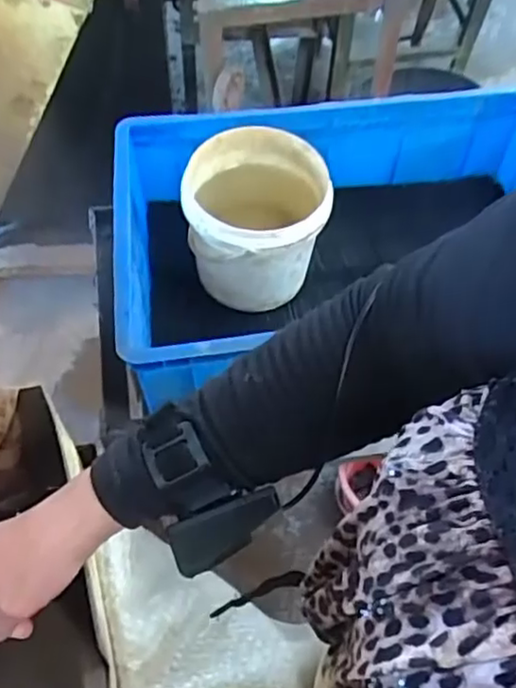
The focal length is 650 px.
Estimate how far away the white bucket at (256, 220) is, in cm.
75.6
